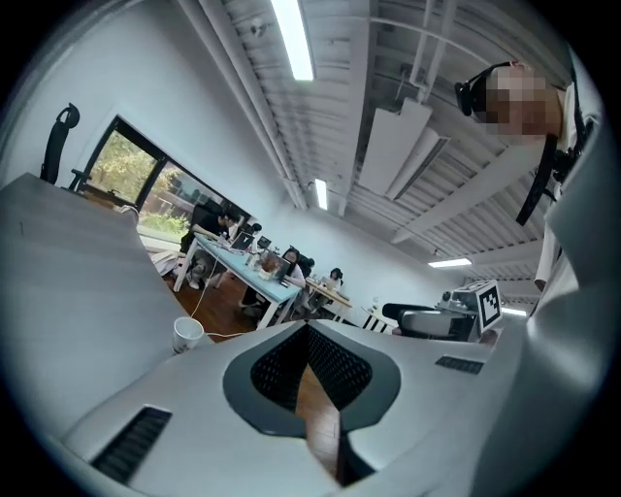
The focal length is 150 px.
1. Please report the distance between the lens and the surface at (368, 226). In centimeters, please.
approximately 427.3 centimeters
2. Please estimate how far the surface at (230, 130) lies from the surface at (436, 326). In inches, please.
approximately 117.4 inches
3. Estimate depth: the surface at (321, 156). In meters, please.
approximately 2.676 meters
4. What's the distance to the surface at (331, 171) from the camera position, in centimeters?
approximately 296.2 centimeters
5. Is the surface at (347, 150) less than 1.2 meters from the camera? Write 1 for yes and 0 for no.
0
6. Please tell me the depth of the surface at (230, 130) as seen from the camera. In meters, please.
approximately 1.846 meters
